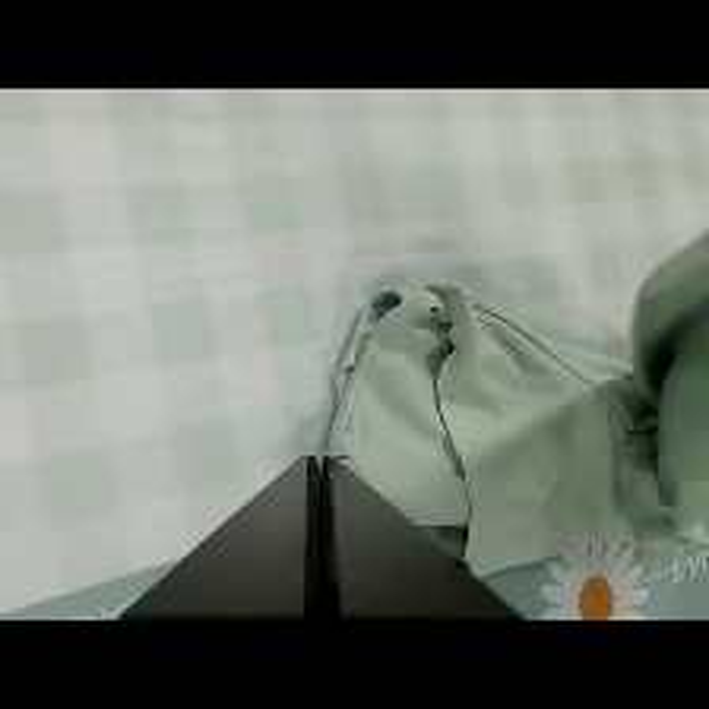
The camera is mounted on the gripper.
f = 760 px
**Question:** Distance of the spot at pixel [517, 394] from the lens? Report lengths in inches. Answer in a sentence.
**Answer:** The camera is separated from the spot at pixel [517, 394] by 22.8 inches.

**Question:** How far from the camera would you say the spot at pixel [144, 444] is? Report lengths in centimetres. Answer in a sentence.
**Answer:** From where the picture was taken, the spot at pixel [144, 444] is about 45.9 centimetres away.

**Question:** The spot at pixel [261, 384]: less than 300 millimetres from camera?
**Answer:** no

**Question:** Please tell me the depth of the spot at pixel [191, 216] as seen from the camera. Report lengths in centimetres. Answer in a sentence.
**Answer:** The range from the camera to the spot at pixel [191, 216] is 49.1 centimetres.

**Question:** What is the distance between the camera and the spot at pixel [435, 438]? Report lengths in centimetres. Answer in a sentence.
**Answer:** In this image, the depth of the spot at pixel [435, 438] is roughly 55.3 centimetres.

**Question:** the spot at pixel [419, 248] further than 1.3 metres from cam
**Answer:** no

